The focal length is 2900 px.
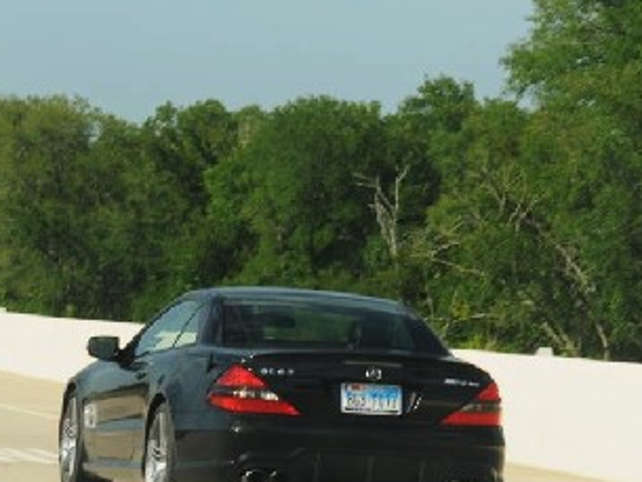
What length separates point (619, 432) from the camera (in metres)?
24.9

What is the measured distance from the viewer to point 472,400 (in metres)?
16.0

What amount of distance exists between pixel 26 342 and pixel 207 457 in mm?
31714

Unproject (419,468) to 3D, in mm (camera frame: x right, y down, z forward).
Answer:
(536, 1232, 15767)

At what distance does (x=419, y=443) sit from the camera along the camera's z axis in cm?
1578

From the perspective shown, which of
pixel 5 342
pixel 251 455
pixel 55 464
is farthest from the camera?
pixel 5 342

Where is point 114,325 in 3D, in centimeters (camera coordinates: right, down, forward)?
(-286, 117, 4029)

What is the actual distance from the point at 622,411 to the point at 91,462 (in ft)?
25.8

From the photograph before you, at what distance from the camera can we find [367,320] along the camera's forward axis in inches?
660

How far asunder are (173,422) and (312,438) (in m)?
0.91

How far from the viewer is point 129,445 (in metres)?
17.3

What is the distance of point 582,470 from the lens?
25.4 m

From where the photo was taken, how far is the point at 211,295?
55.3ft

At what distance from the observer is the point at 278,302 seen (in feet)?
55.2

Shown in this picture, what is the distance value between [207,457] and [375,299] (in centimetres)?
198

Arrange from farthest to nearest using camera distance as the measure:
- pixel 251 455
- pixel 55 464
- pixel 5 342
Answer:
1. pixel 5 342
2. pixel 55 464
3. pixel 251 455

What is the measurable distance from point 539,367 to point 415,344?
10223 mm

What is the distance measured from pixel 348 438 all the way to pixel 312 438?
0.19m

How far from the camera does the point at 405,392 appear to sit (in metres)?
15.8

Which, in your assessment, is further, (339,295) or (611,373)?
(611,373)

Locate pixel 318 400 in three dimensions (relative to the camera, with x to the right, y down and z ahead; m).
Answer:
(-0.01, 0.87, 15.72)

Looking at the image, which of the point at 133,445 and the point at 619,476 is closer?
the point at 133,445

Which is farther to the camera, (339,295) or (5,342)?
(5,342)
